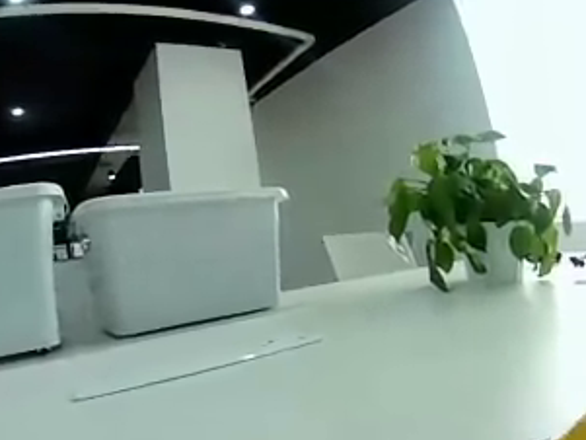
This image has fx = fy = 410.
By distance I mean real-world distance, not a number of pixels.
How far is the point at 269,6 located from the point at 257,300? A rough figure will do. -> 301 cm
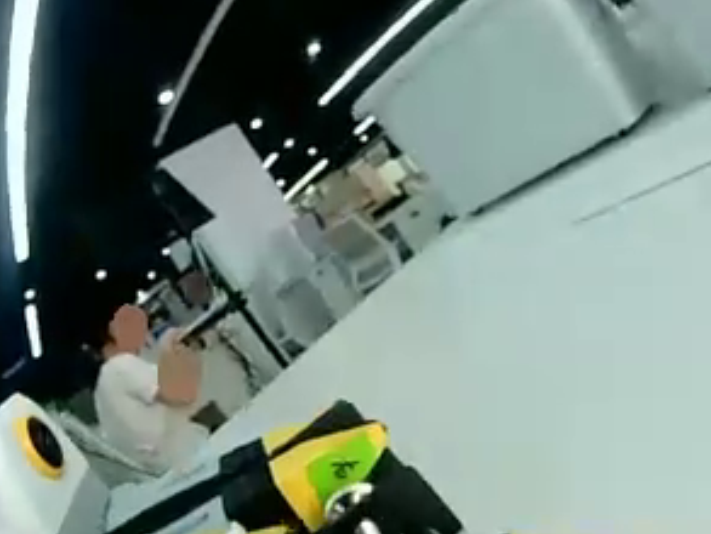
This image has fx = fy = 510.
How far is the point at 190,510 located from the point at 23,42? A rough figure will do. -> 273 cm
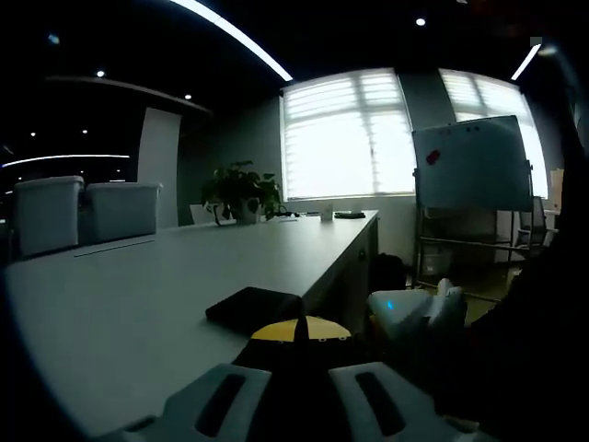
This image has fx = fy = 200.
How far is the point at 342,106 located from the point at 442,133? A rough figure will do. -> 157 cm
